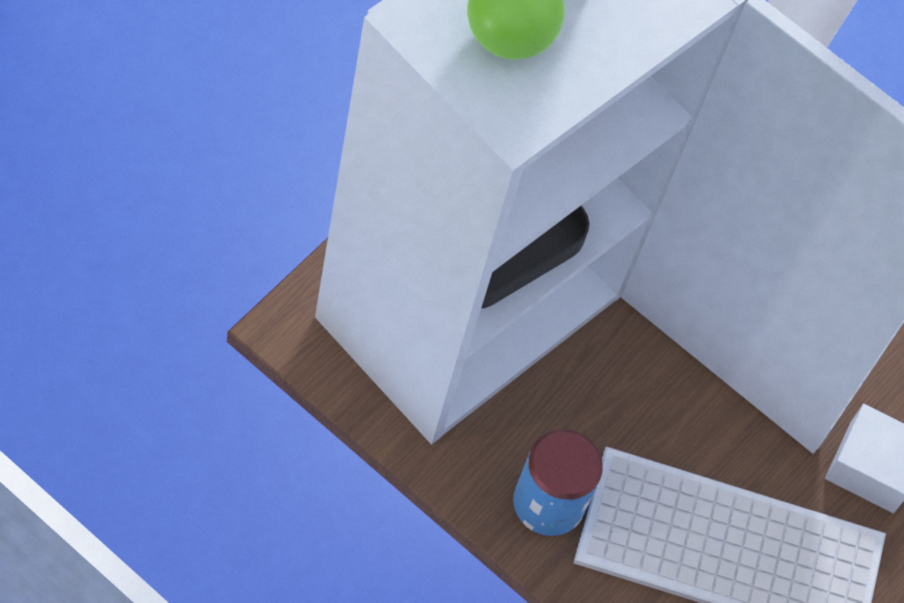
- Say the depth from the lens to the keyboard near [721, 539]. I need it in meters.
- The photo places the keyboard near [721, 539] at a depth of 2.42 m.
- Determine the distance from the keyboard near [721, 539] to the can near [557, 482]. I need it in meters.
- The straight-line distance between the keyboard near [721, 539] and the can near [557, 482] is 0.21 m.
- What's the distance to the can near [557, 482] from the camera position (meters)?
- The depth of the can near [557, 482] is 2.32 m.
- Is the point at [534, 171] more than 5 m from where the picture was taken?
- no
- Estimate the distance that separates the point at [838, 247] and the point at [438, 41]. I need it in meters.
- The distance of the point at [838, 247] from the point at [438, 41] is about 0.46 m.
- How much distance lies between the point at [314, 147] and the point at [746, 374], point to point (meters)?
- distance from the point at [314, 147] to the point at [746, 374] is roughly 1.33 m
